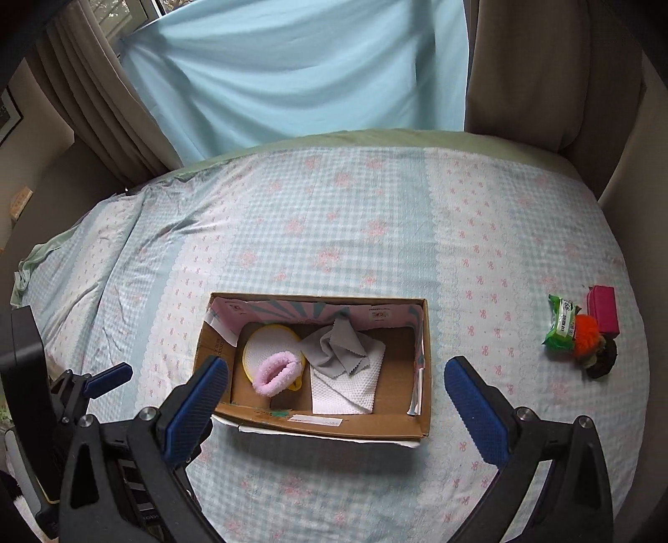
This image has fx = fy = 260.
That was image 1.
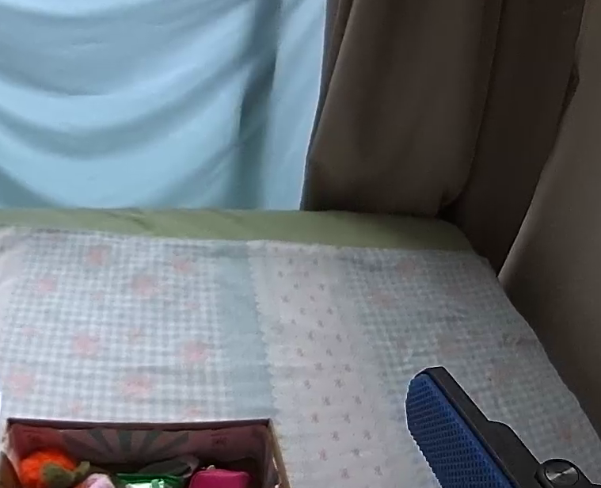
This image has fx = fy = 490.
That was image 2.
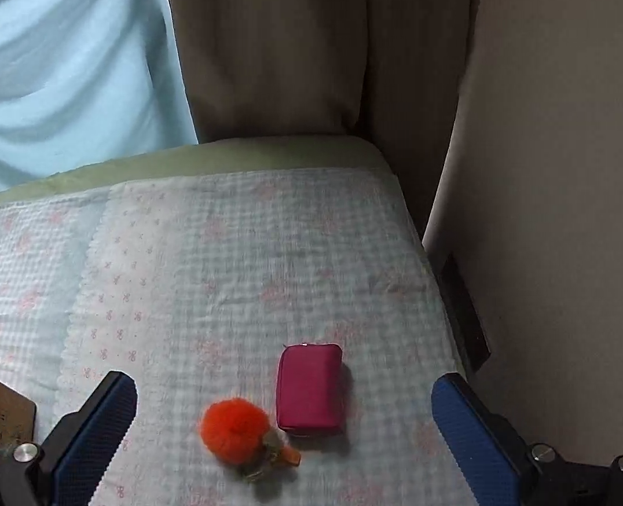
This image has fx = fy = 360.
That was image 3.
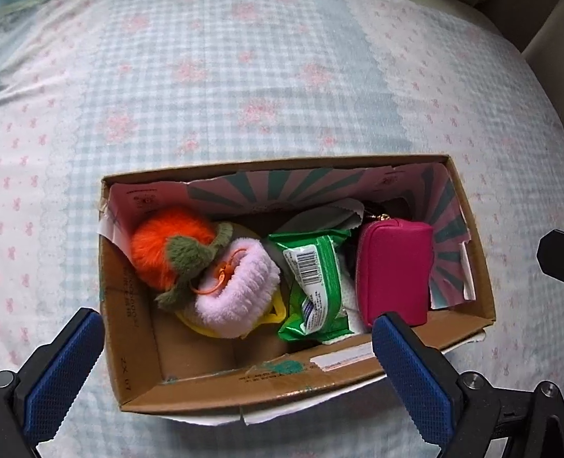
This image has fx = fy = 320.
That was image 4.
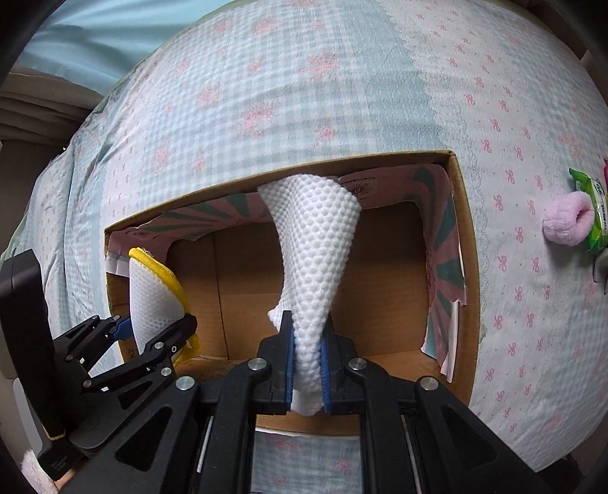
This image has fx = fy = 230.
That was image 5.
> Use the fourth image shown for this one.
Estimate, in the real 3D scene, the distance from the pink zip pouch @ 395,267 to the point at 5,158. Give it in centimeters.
48.0 cm
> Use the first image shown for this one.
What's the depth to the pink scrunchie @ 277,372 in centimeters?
34.2 cm
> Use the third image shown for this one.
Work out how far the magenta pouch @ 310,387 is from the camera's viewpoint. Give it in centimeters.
35.1 cm
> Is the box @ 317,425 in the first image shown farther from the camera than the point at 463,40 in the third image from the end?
No
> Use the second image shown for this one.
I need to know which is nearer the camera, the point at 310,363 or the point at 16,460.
The point at 16,460
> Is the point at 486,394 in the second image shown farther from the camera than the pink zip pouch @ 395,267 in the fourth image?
Yes
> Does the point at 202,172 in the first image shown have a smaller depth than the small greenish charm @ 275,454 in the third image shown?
No
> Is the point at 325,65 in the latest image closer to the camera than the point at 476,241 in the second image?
Yes
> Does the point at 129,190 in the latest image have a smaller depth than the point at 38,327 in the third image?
Yes
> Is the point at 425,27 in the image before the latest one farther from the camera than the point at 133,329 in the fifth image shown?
Yes
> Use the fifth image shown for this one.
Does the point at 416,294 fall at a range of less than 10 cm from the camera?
No
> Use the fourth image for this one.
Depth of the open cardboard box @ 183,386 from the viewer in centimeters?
22.5 cm
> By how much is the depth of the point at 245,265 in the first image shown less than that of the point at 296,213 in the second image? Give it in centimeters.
56.9 cm
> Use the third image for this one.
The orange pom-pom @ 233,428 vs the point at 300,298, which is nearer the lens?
The orange pom-pom @ 233,428
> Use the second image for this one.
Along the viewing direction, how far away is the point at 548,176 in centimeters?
106.5 cm
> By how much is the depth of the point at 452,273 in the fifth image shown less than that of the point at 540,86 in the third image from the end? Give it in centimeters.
26.7 cm
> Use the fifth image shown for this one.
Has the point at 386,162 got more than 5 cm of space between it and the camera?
Yes
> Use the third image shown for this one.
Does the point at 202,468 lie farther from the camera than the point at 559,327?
No
